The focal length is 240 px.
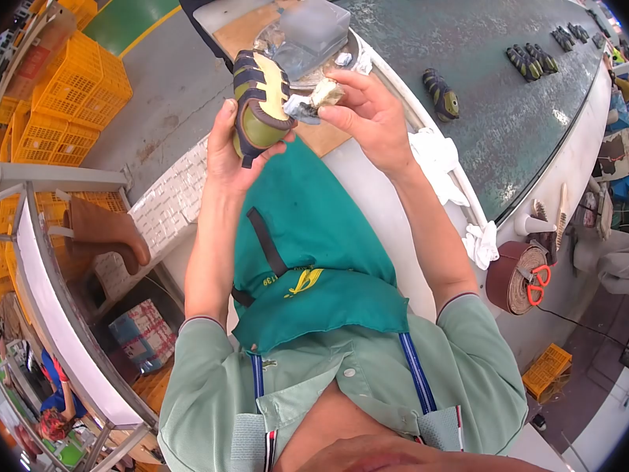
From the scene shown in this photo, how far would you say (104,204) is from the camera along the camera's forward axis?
3.098ft

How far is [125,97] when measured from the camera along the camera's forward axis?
94.0 cm

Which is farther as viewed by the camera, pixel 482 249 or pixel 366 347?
pixel 482 249

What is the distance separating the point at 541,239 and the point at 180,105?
1.756 m

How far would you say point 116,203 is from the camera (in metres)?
1.063

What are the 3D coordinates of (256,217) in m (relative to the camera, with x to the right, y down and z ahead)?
(-0.113, -0.036, 0.461)

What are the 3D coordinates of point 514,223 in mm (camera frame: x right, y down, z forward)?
(572, -32, 512)

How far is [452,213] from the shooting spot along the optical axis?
0.516 meters

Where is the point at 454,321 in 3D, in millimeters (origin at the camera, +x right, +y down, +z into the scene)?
(175, 107, 251)

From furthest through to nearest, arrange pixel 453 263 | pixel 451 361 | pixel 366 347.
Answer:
1. pixel 453 263
2. pixel 366 347
3. pixel 451 361

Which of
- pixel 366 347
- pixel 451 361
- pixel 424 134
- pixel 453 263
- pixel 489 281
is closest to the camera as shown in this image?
pixel 451 361

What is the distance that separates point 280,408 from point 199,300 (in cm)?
22.1

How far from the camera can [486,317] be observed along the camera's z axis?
0.751 ft

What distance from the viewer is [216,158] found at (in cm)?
23.9

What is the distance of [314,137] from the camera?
0.482m

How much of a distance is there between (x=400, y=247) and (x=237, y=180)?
397 millimetres

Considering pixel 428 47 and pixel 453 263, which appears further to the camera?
pixel 428 47

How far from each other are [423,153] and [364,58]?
0.833 ft

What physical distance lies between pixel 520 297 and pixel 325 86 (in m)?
0.650

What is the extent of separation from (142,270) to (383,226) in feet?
3.710

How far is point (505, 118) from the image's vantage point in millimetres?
516

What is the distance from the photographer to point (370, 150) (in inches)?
8.94
